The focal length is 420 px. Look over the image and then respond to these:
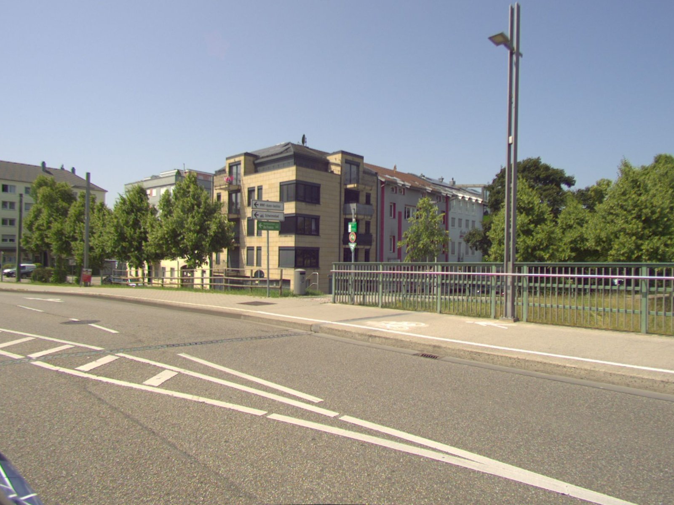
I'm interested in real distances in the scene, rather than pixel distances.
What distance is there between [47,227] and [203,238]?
3010cm

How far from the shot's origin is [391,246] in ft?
145

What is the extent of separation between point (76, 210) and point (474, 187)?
49598 millimetres

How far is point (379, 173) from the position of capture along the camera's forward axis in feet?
153

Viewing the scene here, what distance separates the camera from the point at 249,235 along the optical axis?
127 ft

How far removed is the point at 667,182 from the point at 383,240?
22577 millimetres

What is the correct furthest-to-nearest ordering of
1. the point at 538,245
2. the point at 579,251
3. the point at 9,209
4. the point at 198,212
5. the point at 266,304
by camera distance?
the point at 9,209
the point at 579,251
the point at 538,245
the point at 198,212
the point at 266,304

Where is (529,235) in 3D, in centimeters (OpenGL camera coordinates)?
(1341, 113, -2966)

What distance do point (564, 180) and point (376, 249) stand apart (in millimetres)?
19266

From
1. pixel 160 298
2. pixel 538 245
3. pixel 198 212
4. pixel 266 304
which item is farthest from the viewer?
pixel 538 245

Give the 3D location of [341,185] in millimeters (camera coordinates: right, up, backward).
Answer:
(359, 5893, -38152)

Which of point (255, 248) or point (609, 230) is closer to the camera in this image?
point (609, 230)

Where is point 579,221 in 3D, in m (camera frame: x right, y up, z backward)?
(19.40, 2.40, -34.13)

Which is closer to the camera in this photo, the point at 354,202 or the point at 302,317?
the point at 302,317

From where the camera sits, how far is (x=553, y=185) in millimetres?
39612

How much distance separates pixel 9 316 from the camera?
11.5m

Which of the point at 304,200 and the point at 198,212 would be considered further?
the point at 304,200

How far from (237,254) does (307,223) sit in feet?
28.5

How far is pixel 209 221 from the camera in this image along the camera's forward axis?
24922 mm

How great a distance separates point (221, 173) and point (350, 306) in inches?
1327

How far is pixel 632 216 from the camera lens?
24781 millimetres

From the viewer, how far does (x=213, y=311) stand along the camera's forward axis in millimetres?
12226

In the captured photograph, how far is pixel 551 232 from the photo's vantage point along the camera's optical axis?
28.8 meters
